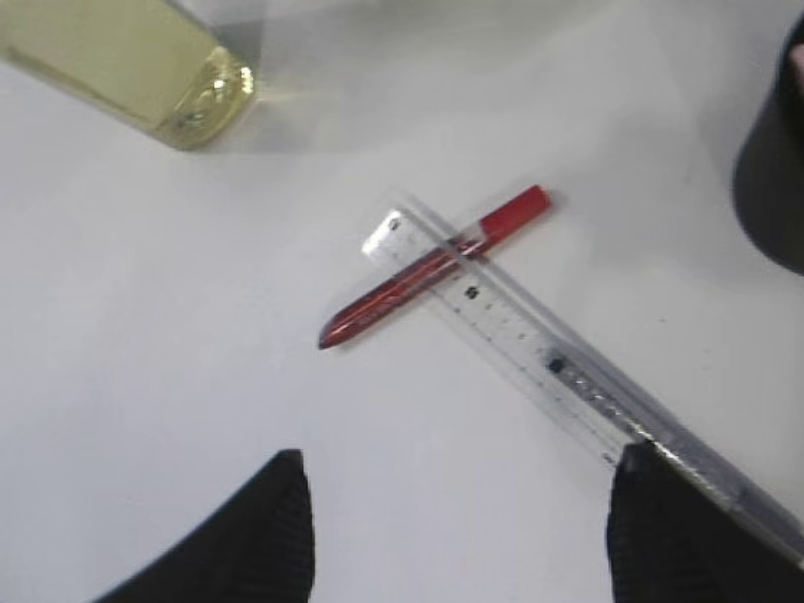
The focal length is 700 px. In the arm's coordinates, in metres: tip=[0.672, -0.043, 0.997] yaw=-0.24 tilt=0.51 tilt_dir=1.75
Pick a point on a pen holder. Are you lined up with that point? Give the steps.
Pen holder: pixel (797, 209)
Spot straight below the gripper: (546, 388)
Error right in the image ≈ 0.089 m
Error up in the image ≈ 0.064 m
Image right, in the arm's axes = (cos(yaw), sin(yaw)) = (cos(-0.24), sin(-0.24)) = (0.971, -0.238)
Image up, in the arm's axes = (-sin(yaw), cos(yaw)) = (0.238, 0.971)
Move = error right × image right + error up × image up = 0.089 × (0.971, -0.238) + 0.064 × (0.238, 0.971) = (0.102, 0.041) m
Goal = tip + move = (0.672, -0.043) + (0.102, 0.041) = (0.774, -0.002) m
Length of the move = √(0.102² + 0.041²) = 0.110 m
Lined up (within 0.02 m)? 0.110 ≥ 0.02, so no
